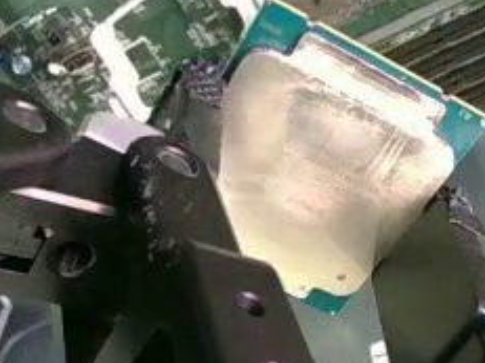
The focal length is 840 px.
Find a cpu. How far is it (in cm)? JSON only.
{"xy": [330, 173], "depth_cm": 14.6}
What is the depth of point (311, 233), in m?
0.154
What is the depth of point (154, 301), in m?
0.092
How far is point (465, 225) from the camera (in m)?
0.145
